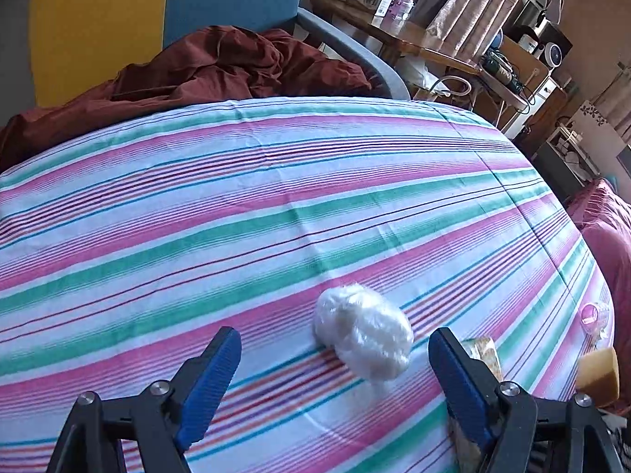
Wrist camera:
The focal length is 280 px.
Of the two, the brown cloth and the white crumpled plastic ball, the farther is the brown cloth.
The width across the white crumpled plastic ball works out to 4.4 cm.
